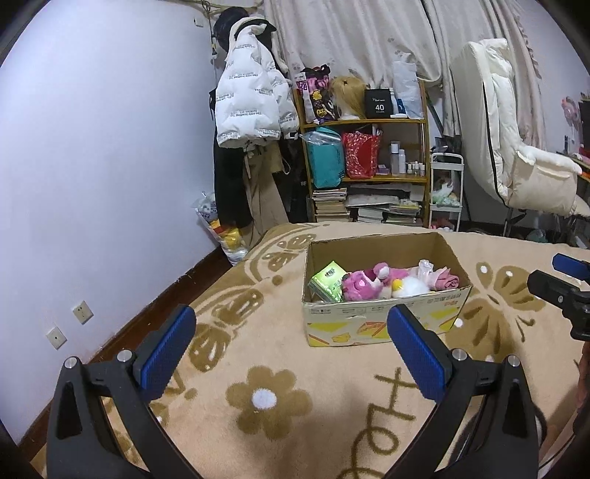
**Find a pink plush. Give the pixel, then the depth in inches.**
(363, 282), 10.8in

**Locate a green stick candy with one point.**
Not in this picture.

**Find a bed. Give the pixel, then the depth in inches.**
(258, 349), 13.4in

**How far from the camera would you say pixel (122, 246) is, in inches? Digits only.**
34.6

